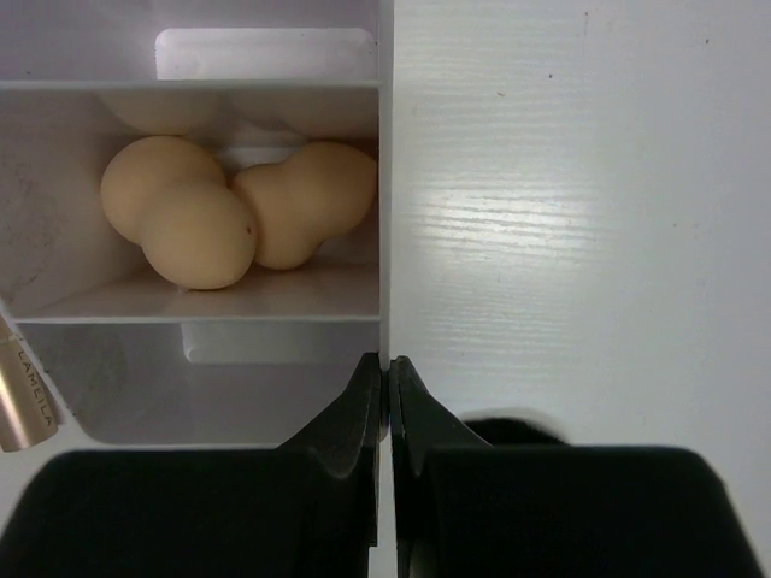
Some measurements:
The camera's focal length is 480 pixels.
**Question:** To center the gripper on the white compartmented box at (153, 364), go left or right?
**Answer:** Left.

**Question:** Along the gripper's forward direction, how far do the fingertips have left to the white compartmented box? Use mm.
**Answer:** ~18 millimeters.

